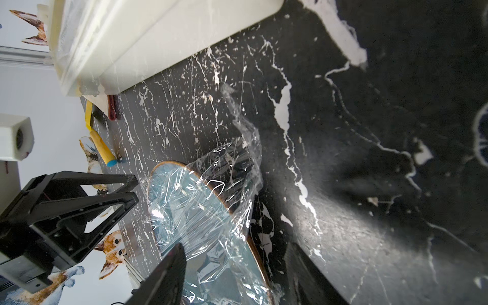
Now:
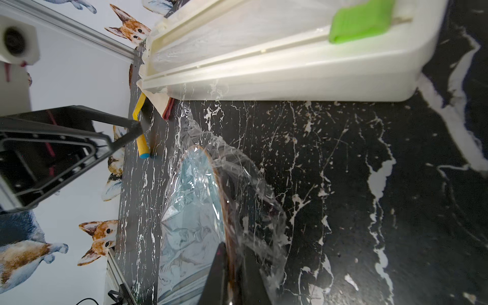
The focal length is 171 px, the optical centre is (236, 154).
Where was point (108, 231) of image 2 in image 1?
[117, 241]
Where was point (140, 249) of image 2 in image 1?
[142, 248]
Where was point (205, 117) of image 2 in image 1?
[140, 104]
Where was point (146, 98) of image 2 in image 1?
[93, 105]
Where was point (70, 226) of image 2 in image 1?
hidden
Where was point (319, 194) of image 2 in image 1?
[243, 146]
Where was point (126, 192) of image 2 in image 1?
hidden
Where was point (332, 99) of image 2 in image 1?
[225, 36]
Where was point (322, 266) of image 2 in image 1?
[262, 214]
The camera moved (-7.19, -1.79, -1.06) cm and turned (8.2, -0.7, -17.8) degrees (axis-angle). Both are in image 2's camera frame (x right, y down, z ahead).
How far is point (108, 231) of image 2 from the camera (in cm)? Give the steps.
Match in image 1: (117, 241)
Lens distortion: small, but non-square pixels can throw off triangulation
Depth by eye ≈ 68.4 cm
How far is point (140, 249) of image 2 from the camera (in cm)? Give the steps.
Match in image 1: (142, 248)
Lens distortion: small, but non-square pixels can throw off triangulation
Depth by eye ≈ 45.8 cm
